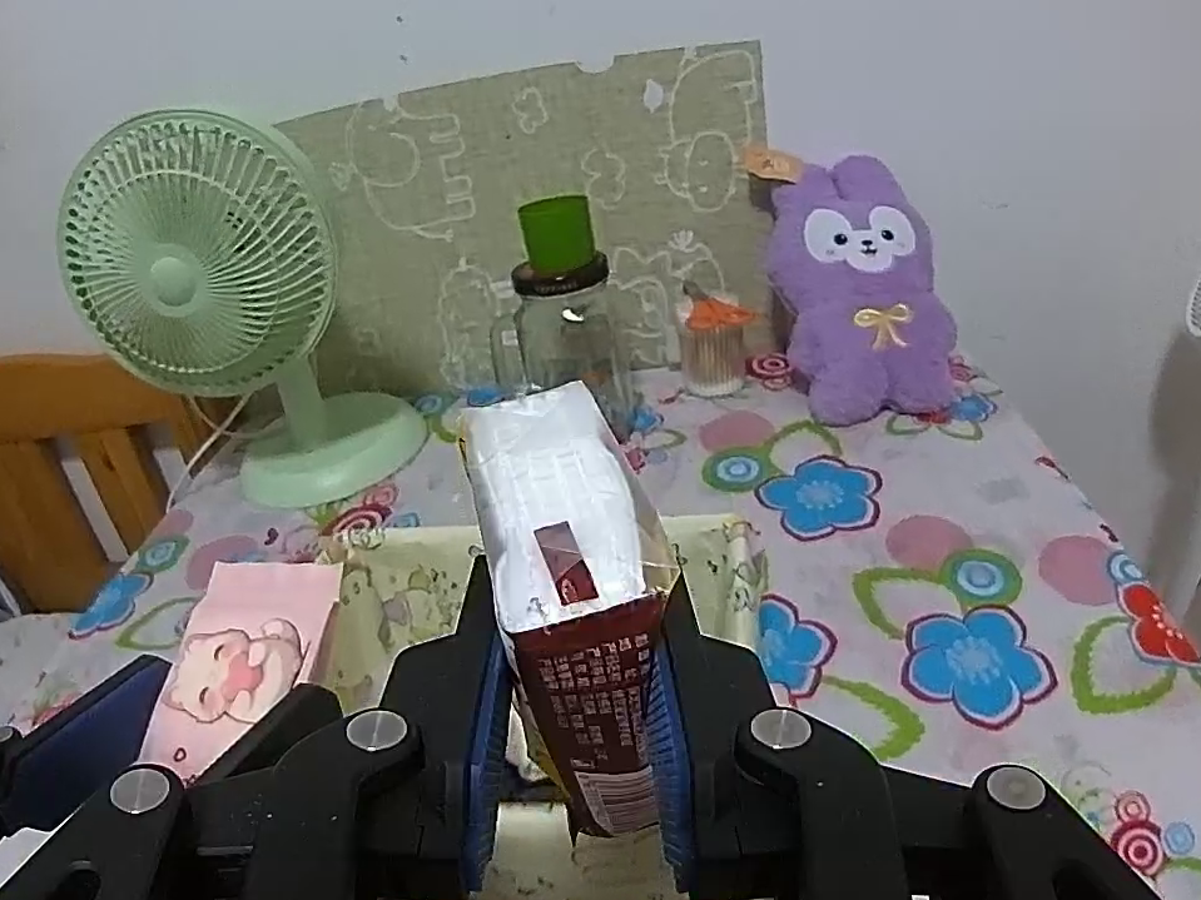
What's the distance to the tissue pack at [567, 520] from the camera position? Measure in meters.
0.102m
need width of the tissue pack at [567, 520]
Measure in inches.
0.8in
